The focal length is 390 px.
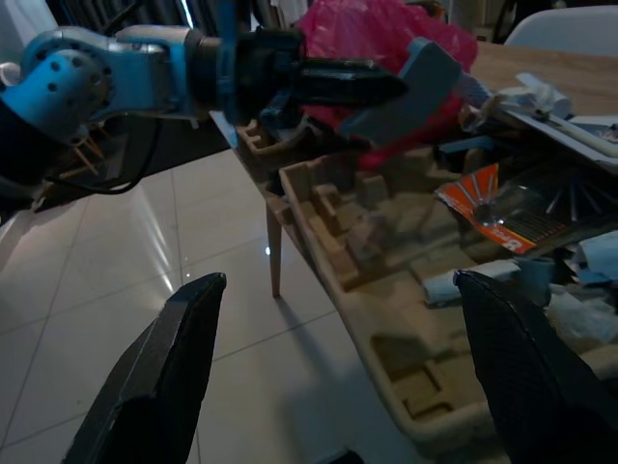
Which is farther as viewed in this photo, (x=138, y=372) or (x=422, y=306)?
(x=422, y=306)

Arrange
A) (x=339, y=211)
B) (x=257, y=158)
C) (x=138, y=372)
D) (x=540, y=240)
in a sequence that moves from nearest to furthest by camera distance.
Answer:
(x=138, y=372) < (x=540, y=240) < (x=339, y=211) < (x=257, y=158)

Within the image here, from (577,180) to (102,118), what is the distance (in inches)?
12.93

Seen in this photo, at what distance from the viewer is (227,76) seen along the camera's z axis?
0.249m

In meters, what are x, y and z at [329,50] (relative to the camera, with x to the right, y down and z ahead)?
(0.020, -0.163, 0.360)

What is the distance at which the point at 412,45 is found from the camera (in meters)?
0.267

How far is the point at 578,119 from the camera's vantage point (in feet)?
1.059

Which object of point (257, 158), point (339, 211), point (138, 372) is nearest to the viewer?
point (138, 372)

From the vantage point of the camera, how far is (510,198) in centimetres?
27.0

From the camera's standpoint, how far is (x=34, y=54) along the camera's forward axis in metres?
0.233

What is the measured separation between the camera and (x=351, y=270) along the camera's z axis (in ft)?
0.928

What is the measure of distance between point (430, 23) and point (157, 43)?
24.8 cm

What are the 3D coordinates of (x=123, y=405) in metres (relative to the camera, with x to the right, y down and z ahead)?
(-0.031, 0.030, 0.064)

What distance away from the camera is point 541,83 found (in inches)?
12.31

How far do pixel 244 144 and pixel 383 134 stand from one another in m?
0.290

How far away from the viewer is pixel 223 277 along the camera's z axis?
0.349 ft

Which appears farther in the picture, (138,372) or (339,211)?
(339,211)

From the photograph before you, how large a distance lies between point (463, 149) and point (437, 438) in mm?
250

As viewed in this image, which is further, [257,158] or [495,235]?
[257,158]

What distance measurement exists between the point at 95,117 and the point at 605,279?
1.041 ft

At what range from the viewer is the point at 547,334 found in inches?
2.96

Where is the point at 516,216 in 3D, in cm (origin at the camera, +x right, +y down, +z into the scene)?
(13.8, -0.7, 25.8)

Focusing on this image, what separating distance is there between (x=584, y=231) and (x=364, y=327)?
5.82 inches
